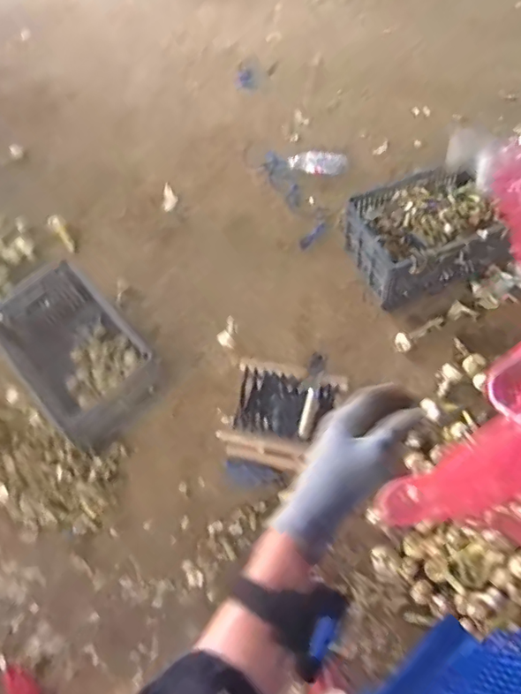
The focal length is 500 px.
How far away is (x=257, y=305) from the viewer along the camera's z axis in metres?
1.721

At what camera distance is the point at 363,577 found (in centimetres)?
123.4

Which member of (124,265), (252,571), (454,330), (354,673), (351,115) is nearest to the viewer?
(252,571)

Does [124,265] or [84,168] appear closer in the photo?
[124,265]

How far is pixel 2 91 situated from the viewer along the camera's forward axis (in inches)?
78.31

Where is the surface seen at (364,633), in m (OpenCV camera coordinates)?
(0.242, 0.667, 1.168)

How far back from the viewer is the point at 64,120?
1.954 m

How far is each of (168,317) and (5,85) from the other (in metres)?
1.205

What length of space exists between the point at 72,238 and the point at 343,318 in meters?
0.991

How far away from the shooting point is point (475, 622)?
1131 mm

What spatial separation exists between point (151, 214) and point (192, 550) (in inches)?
45.52

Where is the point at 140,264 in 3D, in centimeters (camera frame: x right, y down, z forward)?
(-42.0, -29.1, 177.3)

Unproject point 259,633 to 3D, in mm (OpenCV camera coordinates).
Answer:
(-1, 202, 355)

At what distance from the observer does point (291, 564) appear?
0.372 meters

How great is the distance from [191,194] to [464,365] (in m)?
1.104

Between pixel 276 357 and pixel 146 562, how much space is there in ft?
2.339

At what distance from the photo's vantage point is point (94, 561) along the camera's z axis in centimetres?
129.6

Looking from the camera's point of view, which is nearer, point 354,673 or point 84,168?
point 354,673

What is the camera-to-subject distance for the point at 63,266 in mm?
1520

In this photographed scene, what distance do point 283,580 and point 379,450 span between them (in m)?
0.122

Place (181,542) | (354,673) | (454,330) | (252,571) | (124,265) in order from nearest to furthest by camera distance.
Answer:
(252,571) < (354,673) < (181,542) < (454,330) < (124,265)

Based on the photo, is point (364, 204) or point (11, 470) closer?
point (11, 470)

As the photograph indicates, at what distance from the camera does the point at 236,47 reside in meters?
2.119
